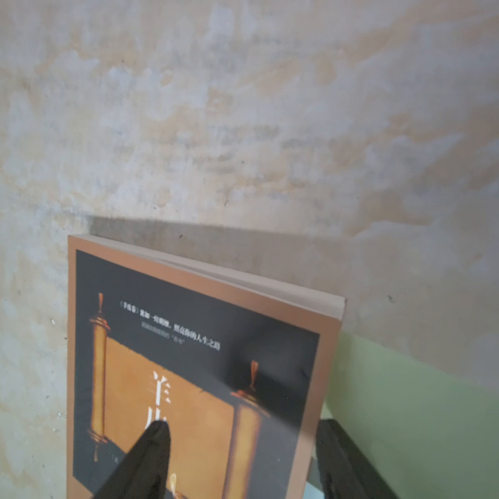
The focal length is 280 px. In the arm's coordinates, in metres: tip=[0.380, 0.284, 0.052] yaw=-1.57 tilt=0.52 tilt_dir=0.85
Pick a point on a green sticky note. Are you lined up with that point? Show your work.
Green sticky note: at (430, 411)
Going straight down, the gripper lands at: (266, 404)
Offset right in the picture ~ 0.057 m
Offset up in the picture ~ -0.004 m
Picture right, in the arm's axes = (cos(yaw), sin(yaw)) = (cos(-1.57), sin(-1.57)) = (0.001, -1.000)
Picture up, in the arm's axes = (-sin(yaw), cos(yaw)) = (1.000, 0.001)
Move = offset right * picture right + offset up * picture up = 0.057 * (0.001, -1.000) + (-0.004) * (1.000, 0.001) = (-0.004, -0.057) m
New position = tip + move = (0.380, 0.284) + (-0.004, -0.057) = (0.376, 0.227) m
Length of the move = sqrt((-0.004)**2 + (-0.057)**2) = 0.057 m
Lined up (within 0.02 m)? 0.057 >= 0.02, so no
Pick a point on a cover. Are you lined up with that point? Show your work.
Cover: at (192, 367)
Going straight down, the gripper lands at: (266, 404)
Offset right in the picture ~ -0.033 m
Offset up in the picture ~ 0.006 m
Picture right, in the arm's axes = (cos(yaw), sin(yaw)) = (cos(-1.57), sin(-1.57)) = (0.001, -1.000)
Picture up, in the arm's axes = (-sin(yaw), cos(yaw)) = (1.000, 0.001)
Move = offset right * picture right + offset up * picture up = -0.033 * (0.001, -1.000) + 0.006 * (1.000, 0.001) = (0.006, 0.033) m
New position = tip + move = (0.380, 0.284) + (0.006, 0.033) = (0.386, 0.317) m
Length of the move = sqrt(0.006**2 + 0.033**2) = 0.034 m
Lined up (within 0.02 m)? 0.034 >= 0.02, so no
